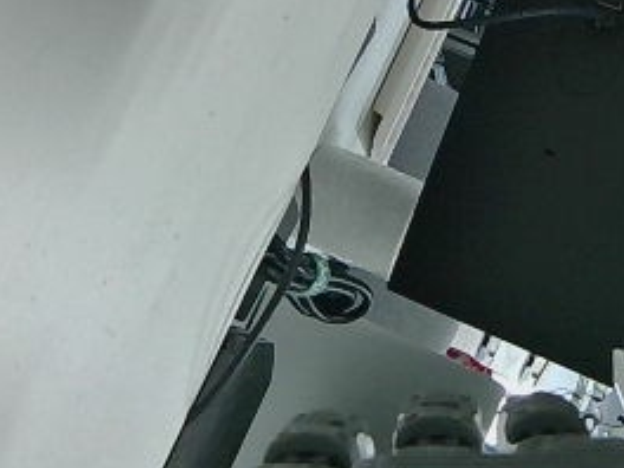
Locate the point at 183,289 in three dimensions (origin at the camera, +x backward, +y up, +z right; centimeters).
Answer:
(-42.1, -2.0, -4.7)

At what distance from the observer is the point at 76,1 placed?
253 mm

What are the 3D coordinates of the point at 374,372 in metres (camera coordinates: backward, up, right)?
(-0.832, -0.103, 0.047)

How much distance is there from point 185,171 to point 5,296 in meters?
0.094

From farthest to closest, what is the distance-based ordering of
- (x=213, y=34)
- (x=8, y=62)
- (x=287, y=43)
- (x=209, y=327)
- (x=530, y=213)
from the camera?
(x=530, y=213)
(x=209, y=327)
(x=287, y=43)
(x=213, y=34)
(x=8, y=62)

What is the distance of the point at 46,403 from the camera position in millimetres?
342

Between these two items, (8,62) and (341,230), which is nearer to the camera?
(8,62)

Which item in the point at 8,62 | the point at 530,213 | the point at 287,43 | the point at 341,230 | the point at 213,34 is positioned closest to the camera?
the point at 8,62

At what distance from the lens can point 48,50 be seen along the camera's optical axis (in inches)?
9.88

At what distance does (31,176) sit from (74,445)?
0.141m

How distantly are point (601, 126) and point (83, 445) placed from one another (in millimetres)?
424

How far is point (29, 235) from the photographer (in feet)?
0.927

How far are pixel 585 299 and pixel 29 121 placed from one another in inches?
20.17

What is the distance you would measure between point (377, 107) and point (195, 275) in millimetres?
607

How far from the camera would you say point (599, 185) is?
0.696m

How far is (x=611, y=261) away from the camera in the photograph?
697 millimetres

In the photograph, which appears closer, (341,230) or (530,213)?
(530,213)

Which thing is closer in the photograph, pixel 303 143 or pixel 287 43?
pixel 287 43

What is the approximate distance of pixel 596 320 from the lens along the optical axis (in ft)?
2.308

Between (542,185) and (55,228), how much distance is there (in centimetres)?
46.7

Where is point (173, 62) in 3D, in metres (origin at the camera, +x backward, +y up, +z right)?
(-0.318, 0.049, -0.039)

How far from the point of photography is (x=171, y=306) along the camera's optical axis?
16.29 inches

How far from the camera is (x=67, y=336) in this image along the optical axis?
0.335 meters
